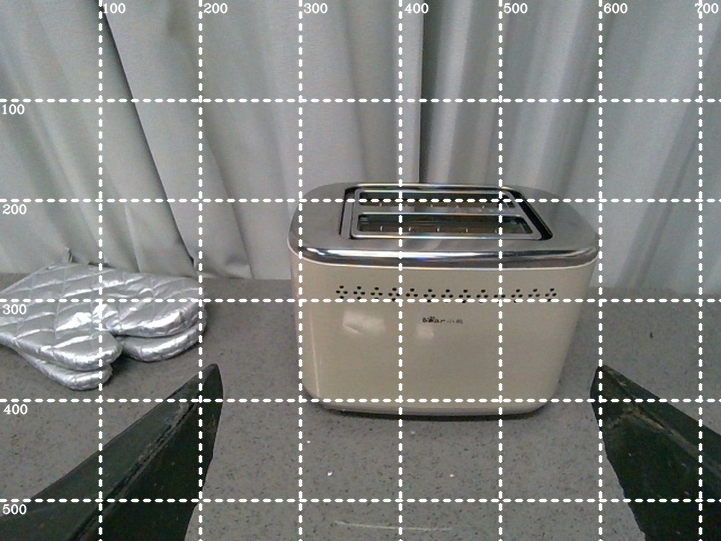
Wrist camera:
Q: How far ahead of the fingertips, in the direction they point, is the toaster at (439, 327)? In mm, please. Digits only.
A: 217
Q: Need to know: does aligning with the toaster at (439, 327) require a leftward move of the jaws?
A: Nope.
